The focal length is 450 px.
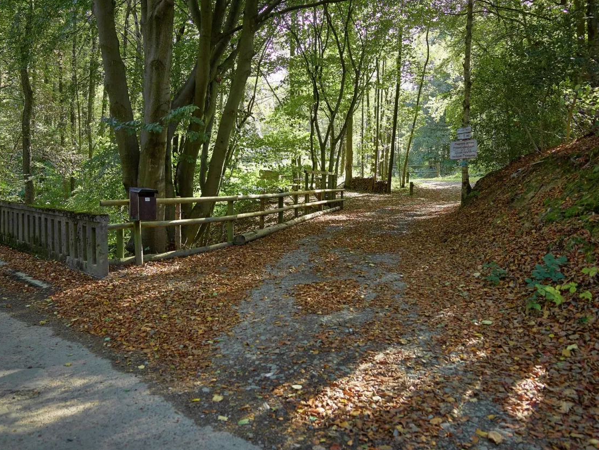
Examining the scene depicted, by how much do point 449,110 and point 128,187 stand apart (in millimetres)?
18617

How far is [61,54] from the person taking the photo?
17.7 meters

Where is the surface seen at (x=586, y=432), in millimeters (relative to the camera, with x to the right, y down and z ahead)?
(1799, 1306, 3002)

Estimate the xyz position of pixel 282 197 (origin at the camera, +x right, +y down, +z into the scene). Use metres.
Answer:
(-0.48, -0.75, 12.26)

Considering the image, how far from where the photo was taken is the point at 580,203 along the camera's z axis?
6.53 meters

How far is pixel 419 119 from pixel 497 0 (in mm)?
20872

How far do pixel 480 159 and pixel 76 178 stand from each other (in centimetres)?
1446

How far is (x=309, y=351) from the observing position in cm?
423

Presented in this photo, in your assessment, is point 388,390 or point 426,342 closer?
point 388,390

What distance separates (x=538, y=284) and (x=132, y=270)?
5.67 m

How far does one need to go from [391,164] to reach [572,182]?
1808 cm

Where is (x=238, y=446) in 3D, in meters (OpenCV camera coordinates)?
(-0.40, 1.42, 2.88)

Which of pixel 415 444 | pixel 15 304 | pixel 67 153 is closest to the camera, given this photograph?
pixel 415 444

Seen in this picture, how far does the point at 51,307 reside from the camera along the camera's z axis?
18.1ft

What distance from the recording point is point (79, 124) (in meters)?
21.3

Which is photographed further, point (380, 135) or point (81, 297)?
point (380, 135)

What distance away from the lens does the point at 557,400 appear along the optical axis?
11.1 ft

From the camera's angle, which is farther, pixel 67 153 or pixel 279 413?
pixel 67 153

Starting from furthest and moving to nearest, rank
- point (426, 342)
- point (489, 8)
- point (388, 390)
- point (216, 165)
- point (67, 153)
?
point (67, 153) → point (489, 8) → point (216, 165) → point (426, 342) → point (388, 390)

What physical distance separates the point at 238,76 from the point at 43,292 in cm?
662

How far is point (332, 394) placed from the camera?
347 cm

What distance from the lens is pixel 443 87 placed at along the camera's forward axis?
48.3m

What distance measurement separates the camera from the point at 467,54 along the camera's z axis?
11249 mm
